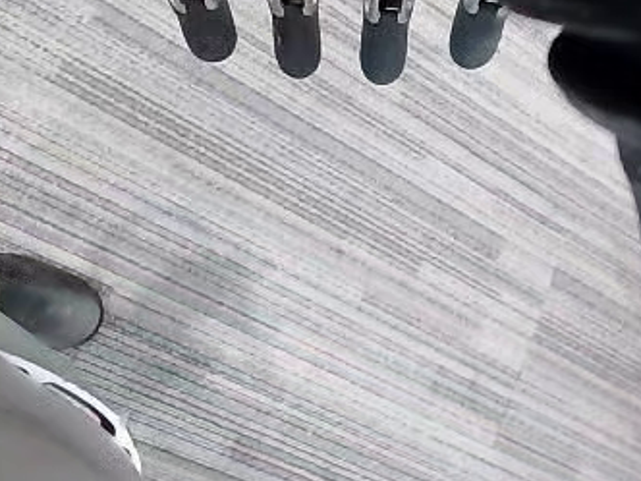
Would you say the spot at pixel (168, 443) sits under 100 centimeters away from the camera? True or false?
true
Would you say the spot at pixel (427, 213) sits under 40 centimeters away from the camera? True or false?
false
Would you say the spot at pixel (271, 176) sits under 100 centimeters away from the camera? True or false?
true
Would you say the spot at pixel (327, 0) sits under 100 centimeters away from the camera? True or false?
true
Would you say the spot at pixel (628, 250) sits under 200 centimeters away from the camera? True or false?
true
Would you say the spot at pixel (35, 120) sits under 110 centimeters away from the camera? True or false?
true
